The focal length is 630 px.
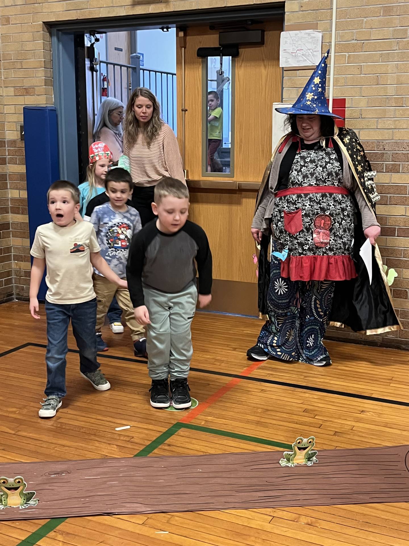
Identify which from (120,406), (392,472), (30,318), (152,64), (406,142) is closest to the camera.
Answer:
(392,472)

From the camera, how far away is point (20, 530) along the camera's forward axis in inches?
81.3

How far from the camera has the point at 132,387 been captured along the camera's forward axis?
329 cm

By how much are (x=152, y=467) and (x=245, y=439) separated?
1.52 feet

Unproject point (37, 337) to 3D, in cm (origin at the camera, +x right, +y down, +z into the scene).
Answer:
(-110, 43, 416)

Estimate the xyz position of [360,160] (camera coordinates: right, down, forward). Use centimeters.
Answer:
(86, -62, 344)

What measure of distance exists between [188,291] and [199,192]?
1.93 m

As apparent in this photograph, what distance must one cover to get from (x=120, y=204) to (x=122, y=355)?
937mm

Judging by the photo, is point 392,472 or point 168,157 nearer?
point 392,472

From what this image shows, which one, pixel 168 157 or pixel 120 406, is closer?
pixel 120 406

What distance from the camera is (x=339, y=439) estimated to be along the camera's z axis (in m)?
2.69

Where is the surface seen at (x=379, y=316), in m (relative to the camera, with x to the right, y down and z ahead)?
(1.03, 0.25, 3.69)

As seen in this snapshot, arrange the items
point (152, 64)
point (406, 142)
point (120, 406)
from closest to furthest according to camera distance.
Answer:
point (120, 406)
point (406, 142)
point (152, 64)

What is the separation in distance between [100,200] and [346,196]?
1.43m

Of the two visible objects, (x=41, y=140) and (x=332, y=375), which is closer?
(x=332, y=375)

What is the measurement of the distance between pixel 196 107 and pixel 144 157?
709 millimetres

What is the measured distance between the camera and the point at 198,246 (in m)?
2.90

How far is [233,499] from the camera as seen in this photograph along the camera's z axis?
2.21 metres

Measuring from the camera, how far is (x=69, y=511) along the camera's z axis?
2.15 m

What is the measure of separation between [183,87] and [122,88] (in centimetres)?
284

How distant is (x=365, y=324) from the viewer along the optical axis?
12.1ft

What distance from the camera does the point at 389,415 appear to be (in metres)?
2.96

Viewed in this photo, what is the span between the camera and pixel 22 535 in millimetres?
2033
